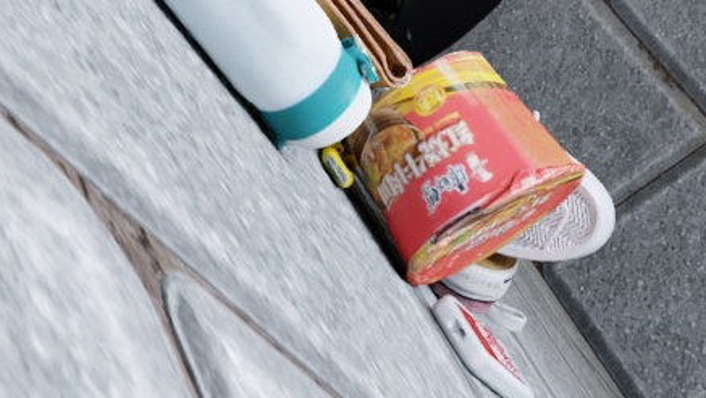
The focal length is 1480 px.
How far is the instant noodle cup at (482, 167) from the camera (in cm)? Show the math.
Edge pixels: (409, 282), (576, 159)
Real size ≈ 13.8 cm
Apparent size = √((576 - 409)² + (282 - 159)²) = 207 px
Depth = focal length · real size / apparent size = 1480 · 13.8 / 207 = 98.7 cm
